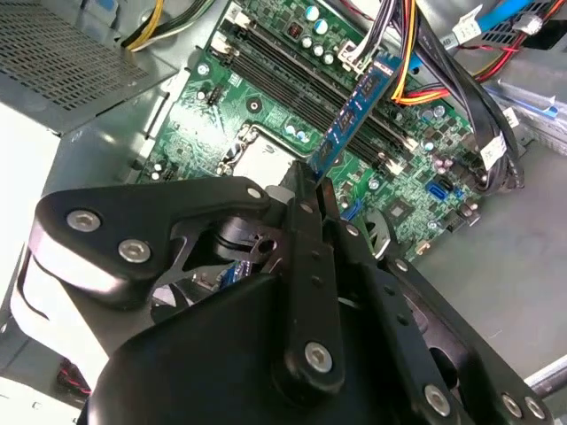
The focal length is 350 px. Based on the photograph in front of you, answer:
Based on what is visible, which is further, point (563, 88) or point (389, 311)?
point (563, 88)

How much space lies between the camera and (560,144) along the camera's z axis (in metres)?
0.230

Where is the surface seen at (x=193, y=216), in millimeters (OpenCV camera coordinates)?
(-24, 2, 94)

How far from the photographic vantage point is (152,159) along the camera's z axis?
0.932 ft

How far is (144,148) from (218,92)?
7.9cm

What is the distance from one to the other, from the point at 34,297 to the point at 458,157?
28.0 cm

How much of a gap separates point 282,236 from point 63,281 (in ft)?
0.197

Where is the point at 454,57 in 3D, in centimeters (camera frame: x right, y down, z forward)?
(10.4, -9.2, 21.1)

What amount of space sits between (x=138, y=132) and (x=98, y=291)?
0.200 meters

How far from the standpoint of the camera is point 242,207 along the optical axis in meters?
0.108

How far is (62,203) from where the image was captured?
7.5 centimetres

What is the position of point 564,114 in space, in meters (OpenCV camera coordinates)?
(0.121, -0.041, 0.148)

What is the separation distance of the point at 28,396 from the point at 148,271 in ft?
0.581

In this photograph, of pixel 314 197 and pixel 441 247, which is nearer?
pixel 314 197

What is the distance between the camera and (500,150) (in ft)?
0.653

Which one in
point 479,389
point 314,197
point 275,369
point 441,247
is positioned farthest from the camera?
point 441,247

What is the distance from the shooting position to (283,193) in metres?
0.141

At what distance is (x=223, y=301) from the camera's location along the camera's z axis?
76 millimetres

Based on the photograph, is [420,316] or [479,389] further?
[420,316]

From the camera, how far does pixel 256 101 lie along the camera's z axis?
257mm

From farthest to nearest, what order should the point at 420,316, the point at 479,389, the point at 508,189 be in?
the point at 508,189, the point at 420,316, the point at 479,389

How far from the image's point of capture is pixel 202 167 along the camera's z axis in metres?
0.286

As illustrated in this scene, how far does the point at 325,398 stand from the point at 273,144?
0.224 meters
